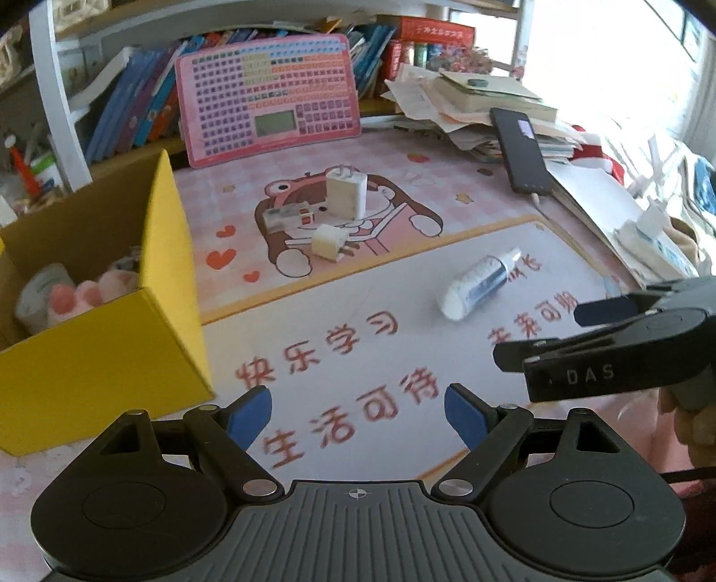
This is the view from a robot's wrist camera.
Would you say the spot at pixel x=468, y=325 sits under 10 cm away from the camera? -> no
Would the spot at pixel x=97, y=365 be more than 30 cm from the camera in this shot? -> no
Depth reading at the spot at pixel x=332, y=455, in centimetres? Tell me briefly. -> Depth: 20.6 cm.
camera to the spot at pixel x=370, y=65 distance pls
Measure in centimetres. Tell me briefly. -> That's 55.8 cm.
